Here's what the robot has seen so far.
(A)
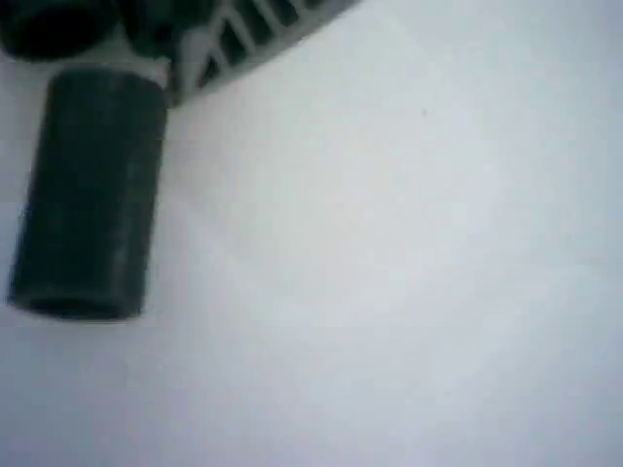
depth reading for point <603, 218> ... 7.1 inches
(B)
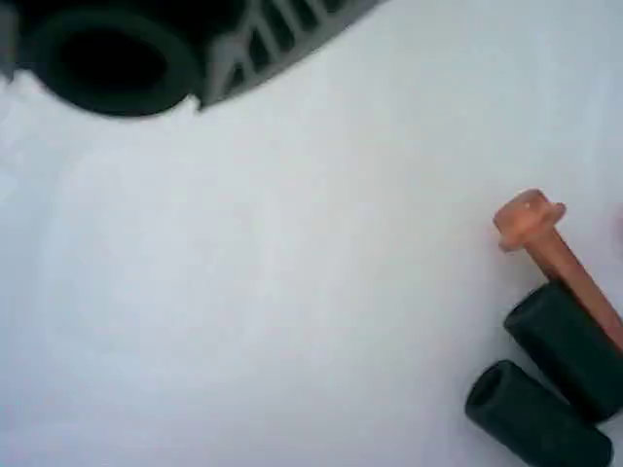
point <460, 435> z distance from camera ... 7.0 inches
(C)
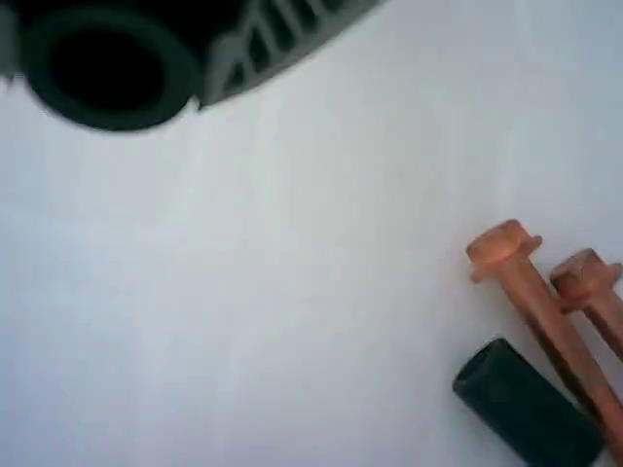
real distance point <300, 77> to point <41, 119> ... 5.8 inches
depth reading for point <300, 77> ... 9.2 inches
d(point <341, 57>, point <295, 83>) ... 1.1 inches
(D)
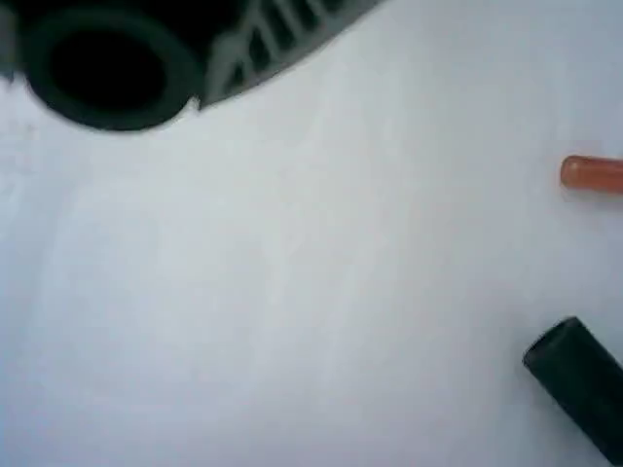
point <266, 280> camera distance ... 10.1 inches
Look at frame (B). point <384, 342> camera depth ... 6.9 inches
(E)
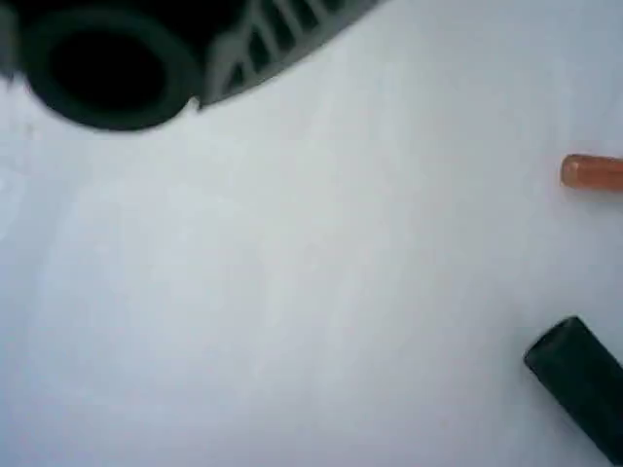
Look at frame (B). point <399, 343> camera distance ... 6.9 inches
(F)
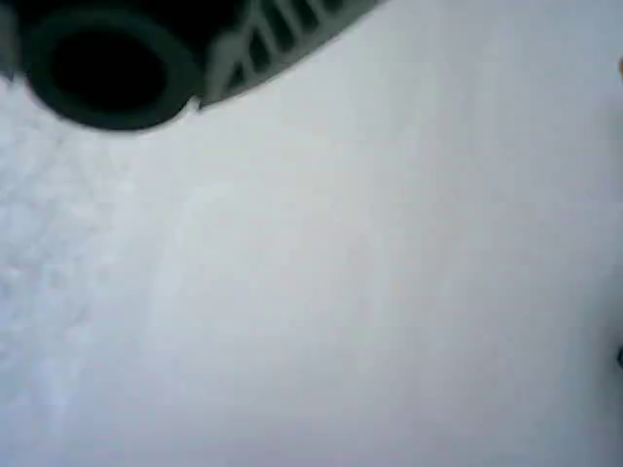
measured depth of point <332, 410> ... 10.4 inches
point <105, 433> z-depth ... 10.8 inches
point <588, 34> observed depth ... 8.7 inches
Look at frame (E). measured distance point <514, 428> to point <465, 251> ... 4.5 inches
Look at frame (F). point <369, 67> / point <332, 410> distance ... 7.7 inches
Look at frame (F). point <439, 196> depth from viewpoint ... 9.4 inches
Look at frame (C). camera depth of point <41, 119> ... 9.7 inches
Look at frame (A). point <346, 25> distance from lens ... 6.5 inches
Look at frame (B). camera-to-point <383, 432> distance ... 7.0 inches
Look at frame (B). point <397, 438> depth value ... 7.0 inches
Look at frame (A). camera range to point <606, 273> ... 7.3 inches
